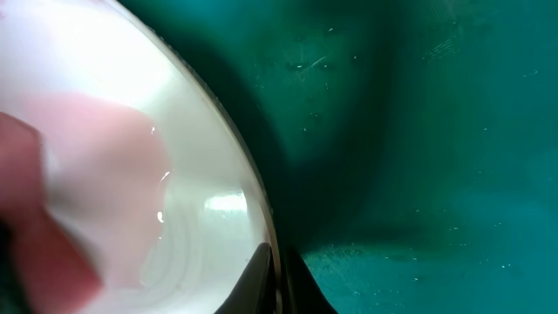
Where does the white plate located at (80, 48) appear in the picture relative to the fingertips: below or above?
above
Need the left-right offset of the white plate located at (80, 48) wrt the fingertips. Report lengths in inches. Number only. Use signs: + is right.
-2.4
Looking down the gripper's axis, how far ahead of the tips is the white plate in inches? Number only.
0.8
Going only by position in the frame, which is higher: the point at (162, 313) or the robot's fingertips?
the robot's fingertips
